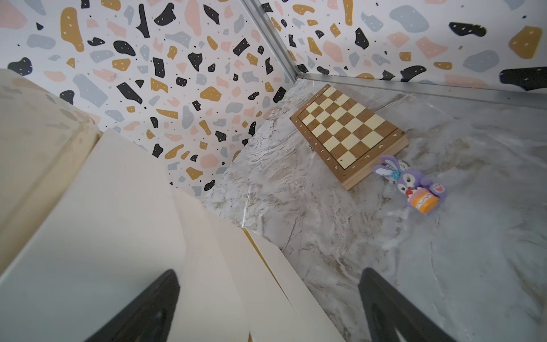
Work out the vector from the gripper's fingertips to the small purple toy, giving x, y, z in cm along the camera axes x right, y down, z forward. (19.0, -2.3, 13.7)
